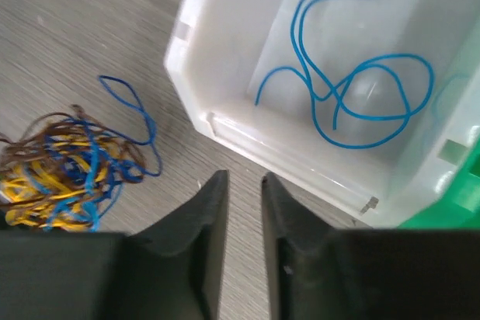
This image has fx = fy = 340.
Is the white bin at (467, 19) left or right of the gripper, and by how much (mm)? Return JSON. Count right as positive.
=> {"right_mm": 110}
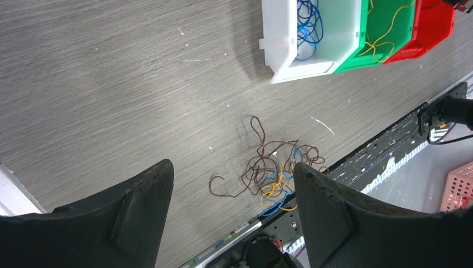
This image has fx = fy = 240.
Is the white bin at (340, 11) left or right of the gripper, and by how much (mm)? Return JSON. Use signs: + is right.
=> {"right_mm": 157}
